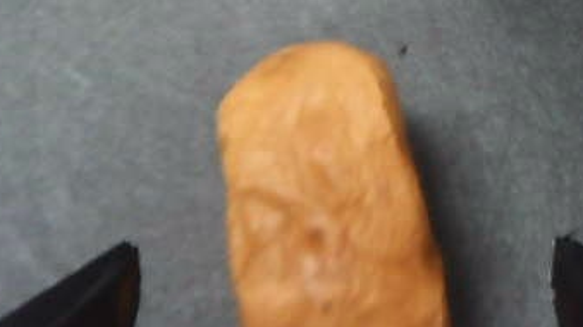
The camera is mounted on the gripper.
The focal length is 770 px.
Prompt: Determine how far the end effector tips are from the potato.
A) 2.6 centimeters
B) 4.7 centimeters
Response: B

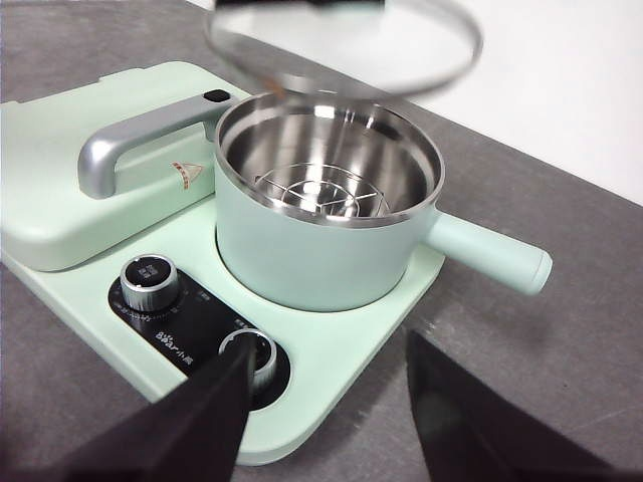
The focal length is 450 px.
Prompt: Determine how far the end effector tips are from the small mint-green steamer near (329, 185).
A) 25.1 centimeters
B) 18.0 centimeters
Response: A

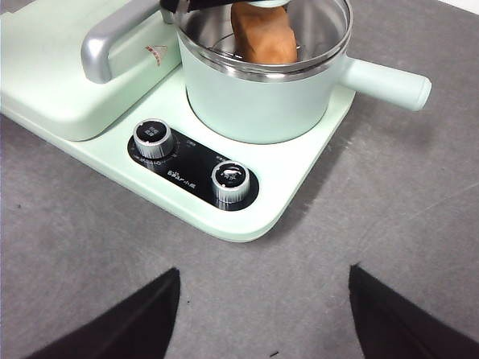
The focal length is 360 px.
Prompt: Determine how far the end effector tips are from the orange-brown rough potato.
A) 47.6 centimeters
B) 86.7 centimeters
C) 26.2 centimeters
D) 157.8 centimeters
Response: C

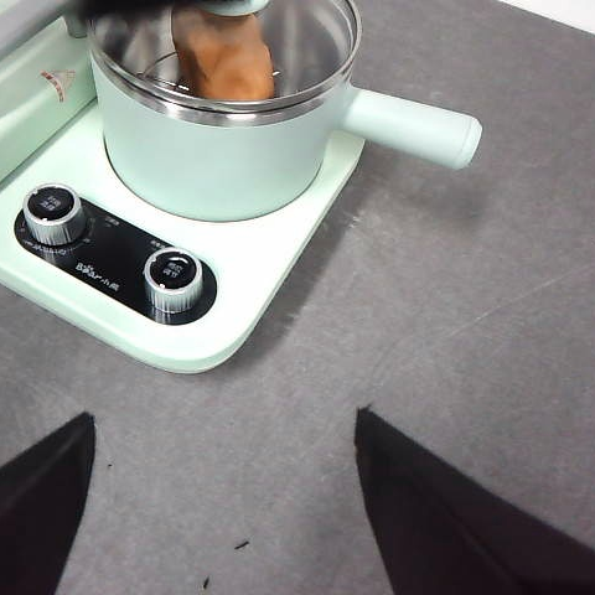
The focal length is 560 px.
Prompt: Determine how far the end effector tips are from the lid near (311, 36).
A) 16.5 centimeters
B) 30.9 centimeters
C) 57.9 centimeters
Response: B

